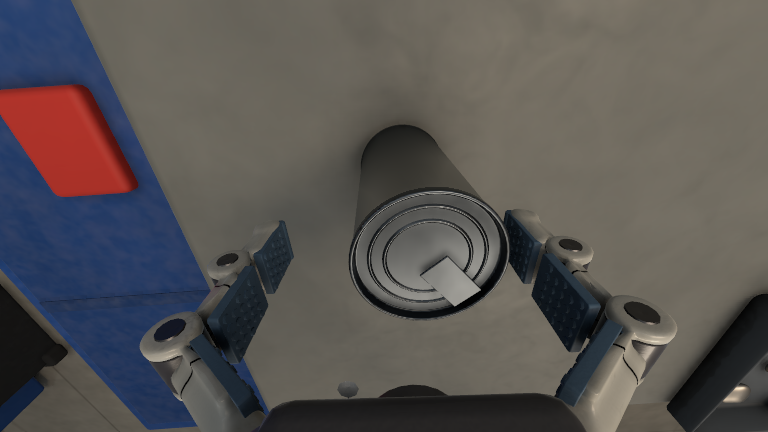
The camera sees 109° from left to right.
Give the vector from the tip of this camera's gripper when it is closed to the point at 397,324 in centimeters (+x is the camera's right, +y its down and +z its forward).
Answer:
(0.9, 10.6, 15.3)

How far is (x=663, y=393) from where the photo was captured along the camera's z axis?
0.38m

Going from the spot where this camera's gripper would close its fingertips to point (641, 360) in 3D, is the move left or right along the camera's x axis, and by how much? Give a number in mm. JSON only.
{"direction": "right", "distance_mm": 63}

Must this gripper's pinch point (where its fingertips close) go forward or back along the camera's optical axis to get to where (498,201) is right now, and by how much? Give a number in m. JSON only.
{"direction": "forward", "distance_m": 0.088}

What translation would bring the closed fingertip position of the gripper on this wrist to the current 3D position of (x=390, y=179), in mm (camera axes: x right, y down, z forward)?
(-3, -23, -28)

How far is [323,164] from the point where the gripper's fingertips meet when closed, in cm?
9.8

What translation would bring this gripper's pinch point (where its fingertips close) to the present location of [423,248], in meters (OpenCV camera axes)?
(0.010, 0.004, -0.033)

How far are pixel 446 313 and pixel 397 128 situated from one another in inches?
4.89

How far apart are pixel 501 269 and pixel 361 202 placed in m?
0.06

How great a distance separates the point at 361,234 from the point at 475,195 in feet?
0.14

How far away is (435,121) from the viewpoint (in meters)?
0.20

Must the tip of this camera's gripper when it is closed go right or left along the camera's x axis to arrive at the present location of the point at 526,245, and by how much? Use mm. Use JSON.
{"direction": "right", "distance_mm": 54}

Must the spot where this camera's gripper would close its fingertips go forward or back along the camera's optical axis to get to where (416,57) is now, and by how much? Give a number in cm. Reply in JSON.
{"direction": "forward", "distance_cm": 3.7}

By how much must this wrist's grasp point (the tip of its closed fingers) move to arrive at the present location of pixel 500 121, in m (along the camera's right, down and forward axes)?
(0.078, -0.076, 0.058)

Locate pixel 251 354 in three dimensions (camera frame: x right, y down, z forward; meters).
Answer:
(-0.148, 0.154, 0.308)

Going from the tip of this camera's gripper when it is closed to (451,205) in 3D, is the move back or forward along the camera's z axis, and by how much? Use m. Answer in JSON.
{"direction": "back", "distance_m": 0.042}

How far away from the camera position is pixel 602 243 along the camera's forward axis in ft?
0.83

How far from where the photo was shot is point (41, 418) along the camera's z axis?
1843mm

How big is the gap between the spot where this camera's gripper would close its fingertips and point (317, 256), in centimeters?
12.9

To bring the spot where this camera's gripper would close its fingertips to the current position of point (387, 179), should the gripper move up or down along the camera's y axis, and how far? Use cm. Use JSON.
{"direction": "up", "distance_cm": 2.4}
